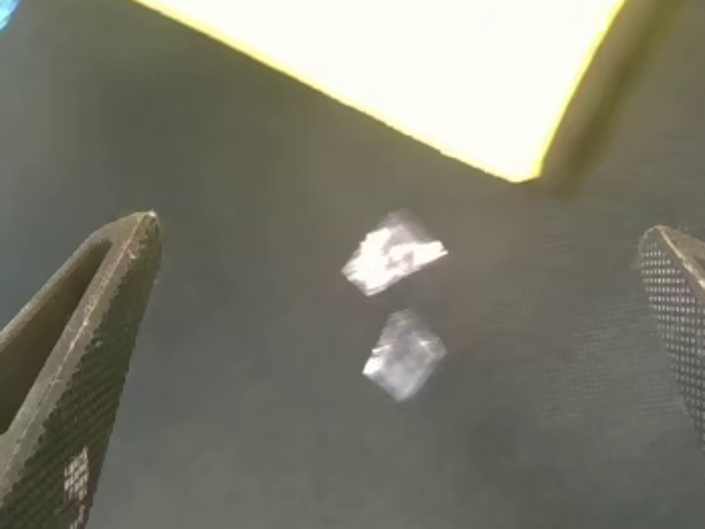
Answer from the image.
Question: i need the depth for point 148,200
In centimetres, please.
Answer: 26.3 cm or so.

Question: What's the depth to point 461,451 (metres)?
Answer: 0.231 m.

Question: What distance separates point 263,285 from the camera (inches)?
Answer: Roughly 9.8 in.

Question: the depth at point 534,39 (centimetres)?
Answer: Depth: 19.2 cm.

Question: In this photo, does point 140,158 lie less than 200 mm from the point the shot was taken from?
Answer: no

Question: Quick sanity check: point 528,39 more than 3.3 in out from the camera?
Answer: yes

